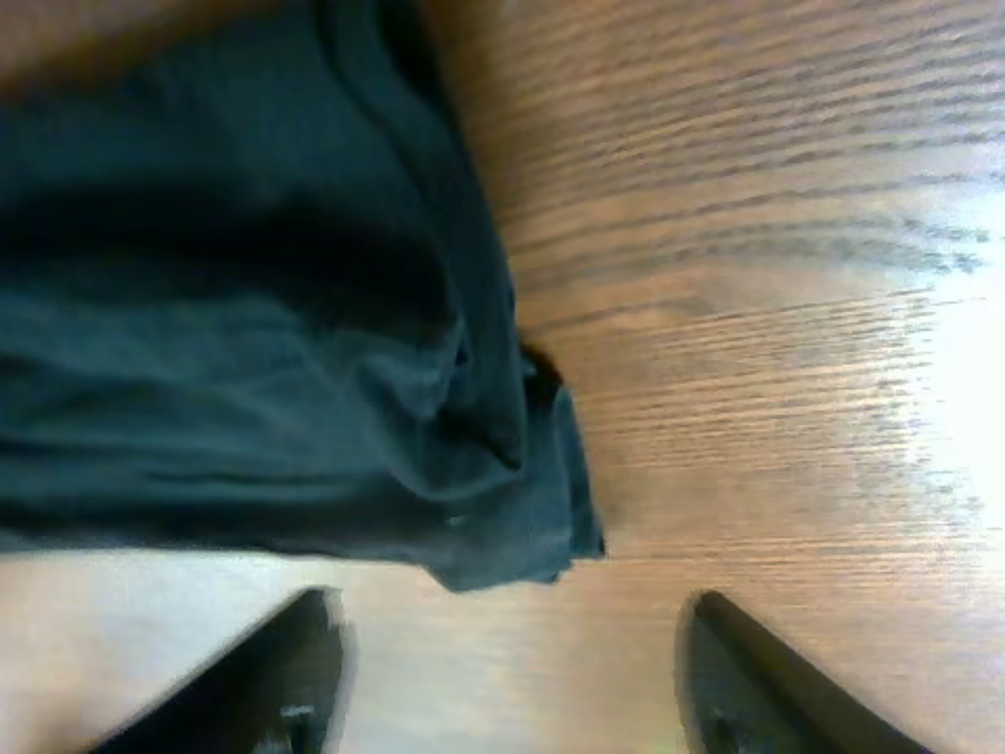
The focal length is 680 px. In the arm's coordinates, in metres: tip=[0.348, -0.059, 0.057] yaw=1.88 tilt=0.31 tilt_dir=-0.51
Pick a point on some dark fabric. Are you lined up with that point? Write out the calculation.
Dark fabric: at (185, 352)
Going straight down, the gripper lands at: (584, 355)
Error right in the picture ≈ -0.085 m
Error up in the picture ≈ -0.001 m
Picture right, in the arm's axes = (cos(yaw), sin(yaw)) = (cos(1.88), sin(1.88)) = (-0.304, 0.953)
Picture up, in the arm's axes = (-sin(yaw), cos(yaw)) = (-0.953, -0.304)
Move = error right × picture right + error up × picture up = -0.085 × (-0.304, 0.953) + (-0.001) × (-0.953, -0.304) = (0.027, -0.081) m
Goal = tip + move = (0.348, -0.059) + (0.027, -0.081) = (0.375, -0.140) m
Distance to move = √(0.027² + (-0.081)²) = 0.085 m
Lined up (within 0.02 m)? 0.085 ≥ 0.02, so no
